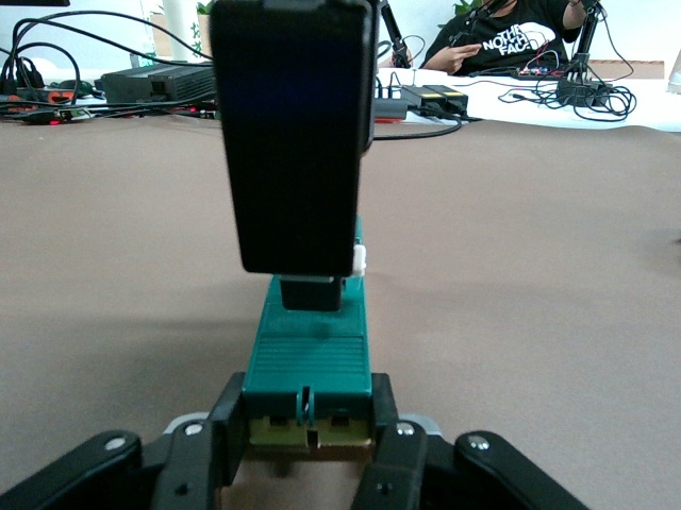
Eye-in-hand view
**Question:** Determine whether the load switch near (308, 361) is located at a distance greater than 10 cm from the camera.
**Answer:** Yep

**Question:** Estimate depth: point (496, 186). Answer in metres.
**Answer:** It's about 0.380 m away.

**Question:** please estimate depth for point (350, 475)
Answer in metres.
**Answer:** The depth is 0.139 m.

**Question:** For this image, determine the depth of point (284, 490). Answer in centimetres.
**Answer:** It's about 13.4 cm away.

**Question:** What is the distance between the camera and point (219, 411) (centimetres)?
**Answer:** Roughly 13.0 cm.

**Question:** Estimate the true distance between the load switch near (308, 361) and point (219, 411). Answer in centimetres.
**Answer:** Approximately 3.3 cm.

